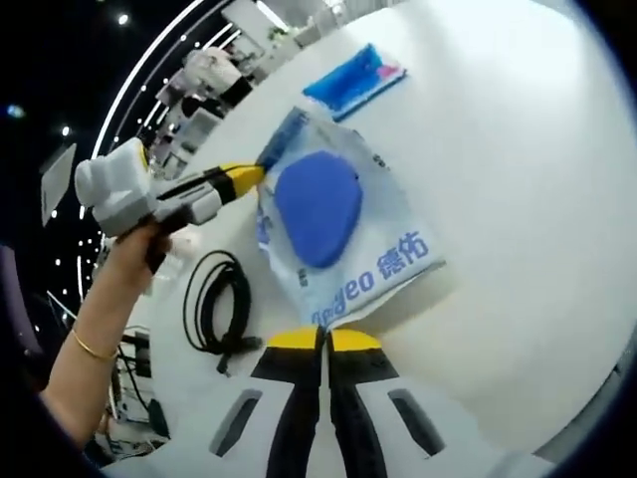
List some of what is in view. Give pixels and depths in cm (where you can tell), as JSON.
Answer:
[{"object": "coiled black cable", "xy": [214, 304]}, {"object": "pack", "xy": [348, 239], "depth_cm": 13.9}, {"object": "white counter", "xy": [518, 149]}]

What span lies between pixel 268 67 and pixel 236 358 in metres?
3.10

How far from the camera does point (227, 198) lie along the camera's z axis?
0.19 m

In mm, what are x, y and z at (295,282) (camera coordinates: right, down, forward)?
(-20, 35, 153)

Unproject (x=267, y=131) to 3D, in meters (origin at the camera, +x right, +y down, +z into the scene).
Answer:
(-0.104, -0.194, 0.355)

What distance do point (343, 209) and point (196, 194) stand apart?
13.3 cm

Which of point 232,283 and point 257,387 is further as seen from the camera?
point 232,283

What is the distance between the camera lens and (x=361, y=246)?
130 millimetres

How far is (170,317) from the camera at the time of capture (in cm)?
30.8

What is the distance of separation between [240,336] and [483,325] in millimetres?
190

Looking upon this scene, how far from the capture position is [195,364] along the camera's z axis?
0.679 feet

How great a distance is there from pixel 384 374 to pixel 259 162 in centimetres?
22.9

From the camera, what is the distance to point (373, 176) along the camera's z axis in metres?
0.14

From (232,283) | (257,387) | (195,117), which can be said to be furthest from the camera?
(195,117)

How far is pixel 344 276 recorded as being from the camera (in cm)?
12.9

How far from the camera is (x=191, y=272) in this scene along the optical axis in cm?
30.7

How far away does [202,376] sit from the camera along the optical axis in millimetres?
190
